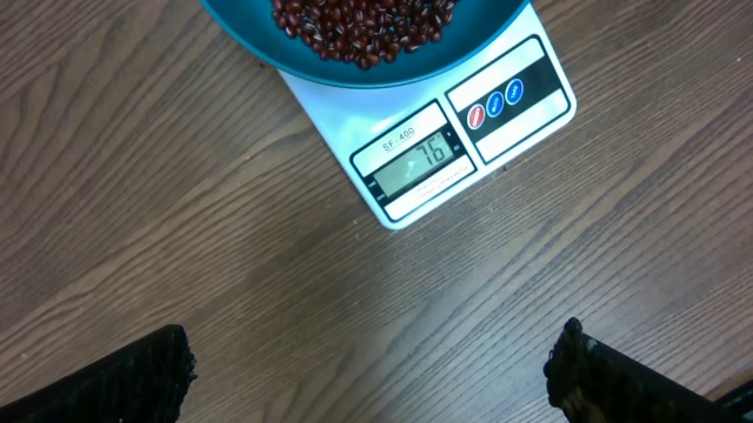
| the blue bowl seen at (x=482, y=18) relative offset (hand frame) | Right by 2.1 in, then up by 3.0 in, then forward by 5.7 in. |
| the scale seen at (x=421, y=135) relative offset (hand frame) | Right by 1.1 in, then up by 0.3 in, then forward by 6.9 in. |
